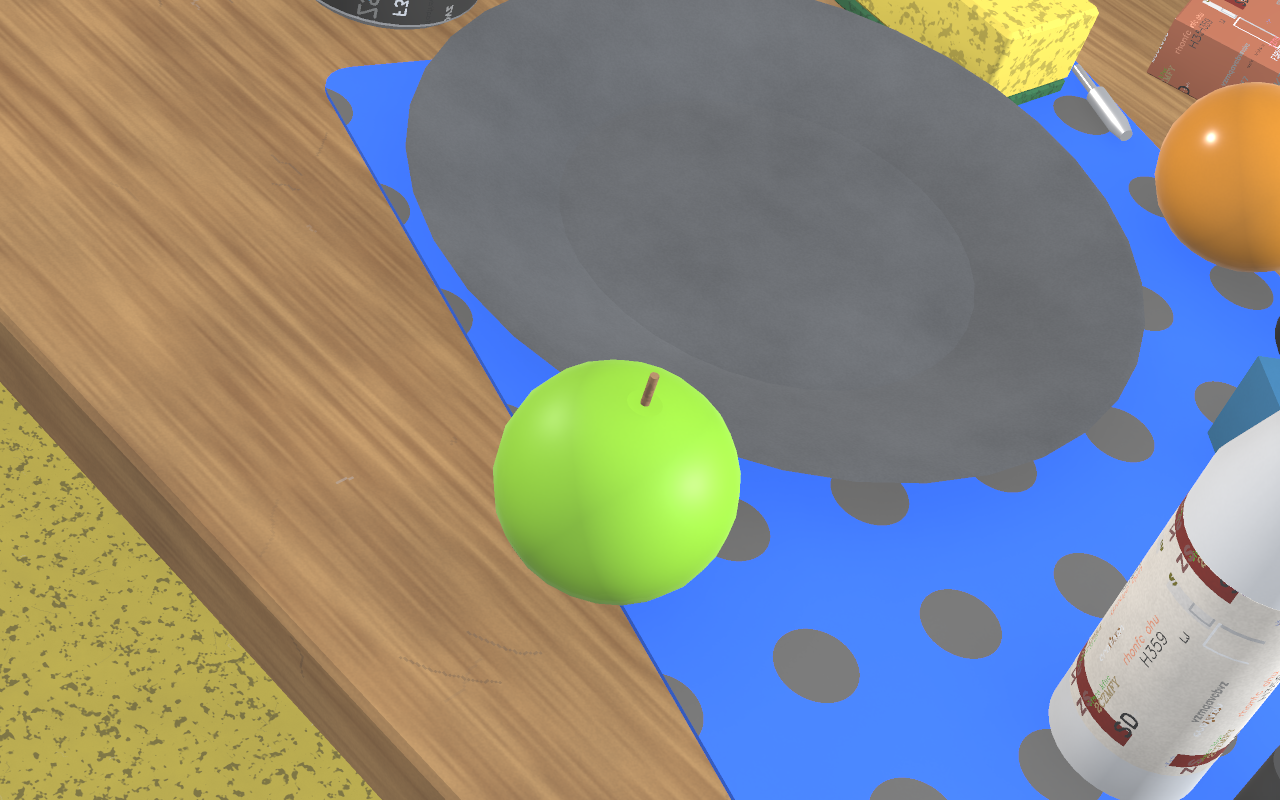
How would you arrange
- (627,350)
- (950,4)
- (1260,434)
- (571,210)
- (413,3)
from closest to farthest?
1. (1260,434)
2. (627,350)
3. (571,210)
4. (413,3)
5. (950,4)

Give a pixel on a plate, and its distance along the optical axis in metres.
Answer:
(781, 228), 0.647 metres

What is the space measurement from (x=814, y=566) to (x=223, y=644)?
3.179 ft

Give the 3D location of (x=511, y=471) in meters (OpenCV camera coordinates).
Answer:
(-0.033, 0.019, 0.488)

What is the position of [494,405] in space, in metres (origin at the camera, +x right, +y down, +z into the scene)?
(-0.043, 0.002, 0.561)

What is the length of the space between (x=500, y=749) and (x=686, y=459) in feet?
0.286

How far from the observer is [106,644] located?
4.612 ft

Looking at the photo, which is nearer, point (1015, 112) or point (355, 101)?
point (355, 101)

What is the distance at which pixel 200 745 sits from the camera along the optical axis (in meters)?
1.366

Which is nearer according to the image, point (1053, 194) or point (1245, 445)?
point (1245, 445)

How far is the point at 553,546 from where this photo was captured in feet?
1.582

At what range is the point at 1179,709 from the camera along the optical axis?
0.485m

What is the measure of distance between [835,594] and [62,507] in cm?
107.4

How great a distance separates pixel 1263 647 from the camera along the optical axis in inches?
18.29

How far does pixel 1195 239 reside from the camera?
683 mm

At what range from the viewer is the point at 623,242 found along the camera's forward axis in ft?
2.037

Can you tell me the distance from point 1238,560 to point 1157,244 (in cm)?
27.5

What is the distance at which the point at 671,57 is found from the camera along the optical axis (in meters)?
0.693
